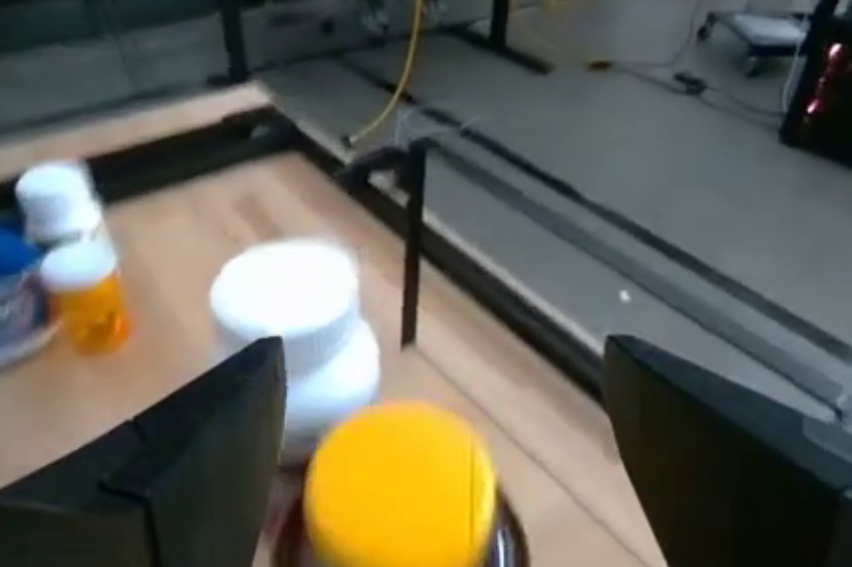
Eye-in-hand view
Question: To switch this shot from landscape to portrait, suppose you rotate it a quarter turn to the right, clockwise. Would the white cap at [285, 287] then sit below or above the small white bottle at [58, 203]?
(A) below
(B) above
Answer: A

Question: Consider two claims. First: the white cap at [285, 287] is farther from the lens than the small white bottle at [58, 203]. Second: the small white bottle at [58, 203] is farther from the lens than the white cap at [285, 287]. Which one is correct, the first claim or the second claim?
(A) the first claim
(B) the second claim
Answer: B

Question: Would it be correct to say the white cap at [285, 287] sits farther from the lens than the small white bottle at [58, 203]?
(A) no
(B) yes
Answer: A

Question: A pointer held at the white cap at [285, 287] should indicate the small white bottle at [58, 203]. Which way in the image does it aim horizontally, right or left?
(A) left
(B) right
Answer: A

